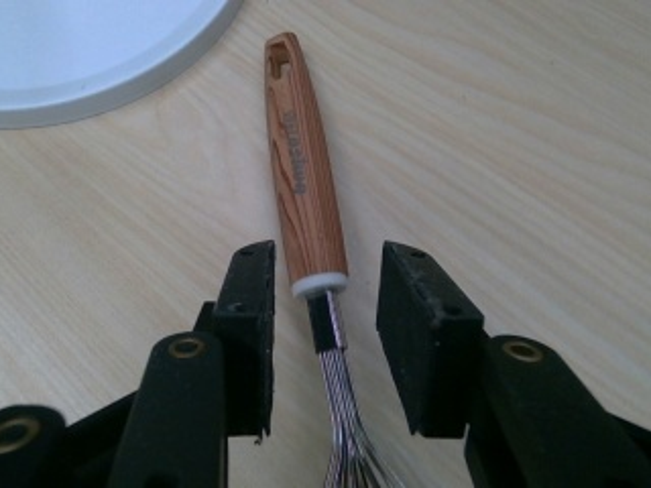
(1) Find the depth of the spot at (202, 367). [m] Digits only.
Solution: 0.063
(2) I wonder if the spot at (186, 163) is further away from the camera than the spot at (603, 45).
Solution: No.
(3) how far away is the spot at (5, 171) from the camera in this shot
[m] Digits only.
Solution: 0.175
